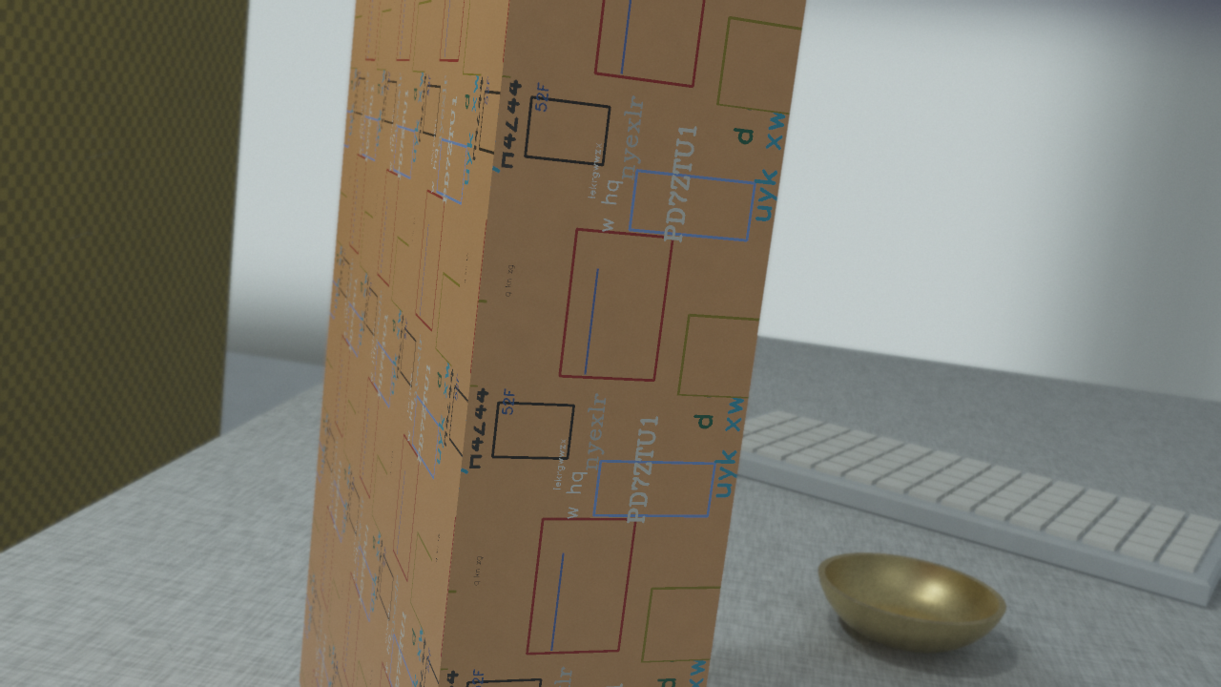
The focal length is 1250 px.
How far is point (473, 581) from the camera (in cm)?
22.9
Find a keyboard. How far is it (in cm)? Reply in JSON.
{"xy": [989, 505], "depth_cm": 69.2}
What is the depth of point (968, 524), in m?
0.675
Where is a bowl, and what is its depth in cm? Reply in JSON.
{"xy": [910, 598], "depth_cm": 56.0}
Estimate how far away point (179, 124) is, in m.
1.193
